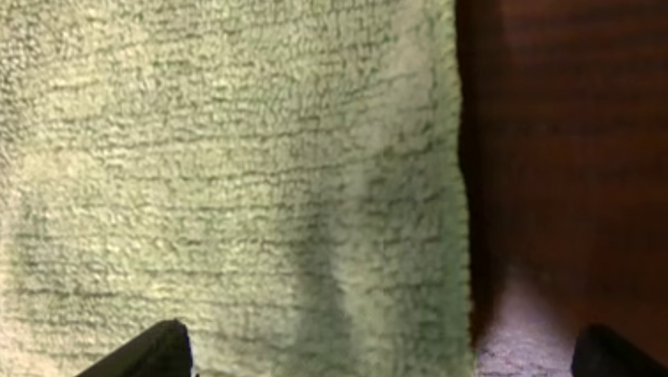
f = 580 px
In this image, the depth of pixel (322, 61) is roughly 11.2 cm.
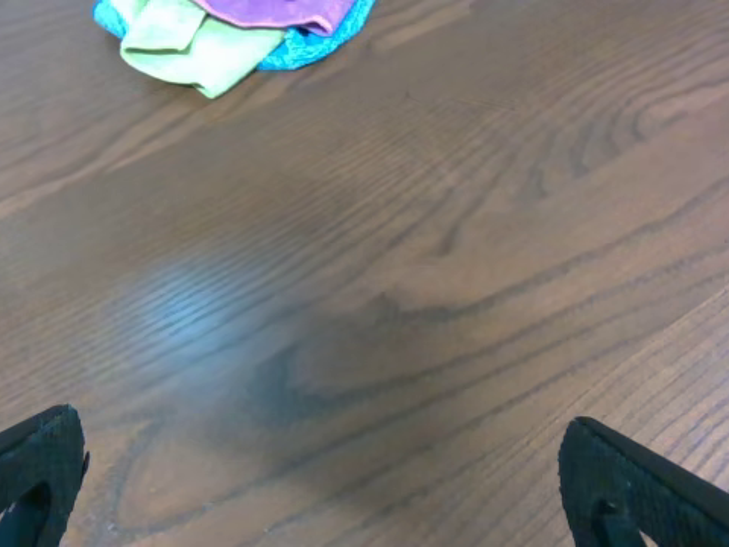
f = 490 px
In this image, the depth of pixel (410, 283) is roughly 27.7 cm.
